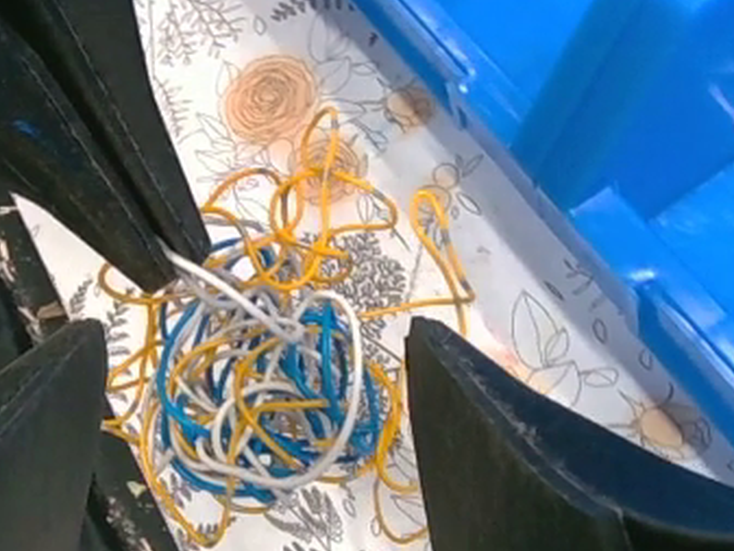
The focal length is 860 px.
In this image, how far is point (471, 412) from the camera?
0.104 metres

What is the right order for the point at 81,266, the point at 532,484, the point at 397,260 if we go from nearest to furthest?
the point at 532,484, the point at 397,260, the point at 81,266

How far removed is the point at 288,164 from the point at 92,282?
0.090m

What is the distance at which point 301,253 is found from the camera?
0.306 metres

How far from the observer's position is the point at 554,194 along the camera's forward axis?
0.236 metres

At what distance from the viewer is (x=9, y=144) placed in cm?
12.5

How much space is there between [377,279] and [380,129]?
0.058 m

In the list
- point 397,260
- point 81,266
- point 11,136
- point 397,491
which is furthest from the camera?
point 81,266

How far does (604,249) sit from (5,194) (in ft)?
0.866

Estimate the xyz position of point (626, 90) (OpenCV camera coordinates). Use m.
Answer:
(0.059, -0.043, 0.204)

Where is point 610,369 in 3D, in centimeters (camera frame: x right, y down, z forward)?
(7.4, 2.8, 27.6)

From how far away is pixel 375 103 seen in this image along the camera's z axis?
1.059ft

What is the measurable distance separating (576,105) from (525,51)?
10.2 centimetres

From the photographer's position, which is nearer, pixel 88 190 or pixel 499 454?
pixel 499 454

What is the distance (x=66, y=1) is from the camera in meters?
0.118

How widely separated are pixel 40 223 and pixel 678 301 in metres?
0.246

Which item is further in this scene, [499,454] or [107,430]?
[107,430]

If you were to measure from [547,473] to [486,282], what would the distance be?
210 mm

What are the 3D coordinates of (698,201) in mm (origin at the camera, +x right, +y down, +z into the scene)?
(103, -24, 281)

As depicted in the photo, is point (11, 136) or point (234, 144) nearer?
point (11, 136)

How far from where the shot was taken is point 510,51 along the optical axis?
0.314 meters

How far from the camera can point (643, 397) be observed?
27.1 centimetres

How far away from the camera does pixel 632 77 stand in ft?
0.660
